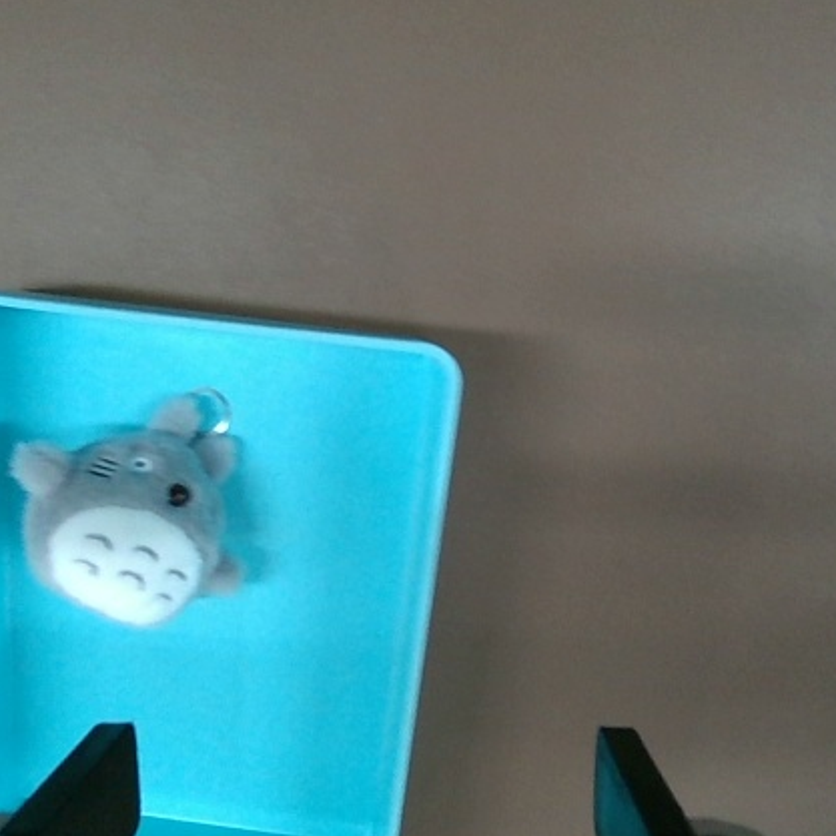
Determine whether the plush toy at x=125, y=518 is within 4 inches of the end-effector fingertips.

no

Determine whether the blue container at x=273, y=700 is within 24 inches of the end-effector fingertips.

yes

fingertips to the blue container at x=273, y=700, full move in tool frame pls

left by 2.8 inches / down by 3.5 inches / forward by 10.6 inches

